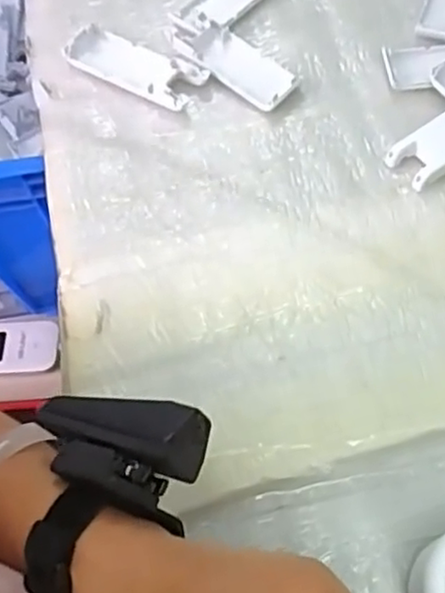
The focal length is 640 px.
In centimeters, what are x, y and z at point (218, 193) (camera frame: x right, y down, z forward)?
(0.0, -7.1, 45.0)

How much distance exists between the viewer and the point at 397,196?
429mm

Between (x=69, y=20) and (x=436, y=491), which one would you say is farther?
(x=69, y=20)

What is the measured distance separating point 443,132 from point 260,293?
18.0 cm

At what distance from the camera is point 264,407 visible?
36.9cm

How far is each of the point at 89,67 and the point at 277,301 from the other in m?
0.243

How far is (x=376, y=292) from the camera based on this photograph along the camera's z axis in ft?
1.309

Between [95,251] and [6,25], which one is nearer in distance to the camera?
[95,251]

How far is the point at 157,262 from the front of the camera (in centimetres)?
42.6

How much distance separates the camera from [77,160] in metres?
0.478

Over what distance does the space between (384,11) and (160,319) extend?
0.327 meters

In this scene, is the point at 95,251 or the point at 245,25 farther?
the point at 245,25

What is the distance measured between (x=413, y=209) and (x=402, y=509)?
19.9 centimetres

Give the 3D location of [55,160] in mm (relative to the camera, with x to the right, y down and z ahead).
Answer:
(-112, -94, 478)

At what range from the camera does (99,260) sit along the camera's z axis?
428 millimetres

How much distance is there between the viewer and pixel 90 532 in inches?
10.18

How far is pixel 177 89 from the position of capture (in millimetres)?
491

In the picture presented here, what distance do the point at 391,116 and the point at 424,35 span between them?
0.081m

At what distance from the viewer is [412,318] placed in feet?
1.282

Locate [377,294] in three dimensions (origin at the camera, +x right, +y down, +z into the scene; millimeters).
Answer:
(101, -1, 398)

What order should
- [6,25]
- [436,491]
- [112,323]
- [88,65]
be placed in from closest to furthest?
[436,491] → [112,323] → [88,65] → [6,25]

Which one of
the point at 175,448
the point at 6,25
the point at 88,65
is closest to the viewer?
the point at 175,448
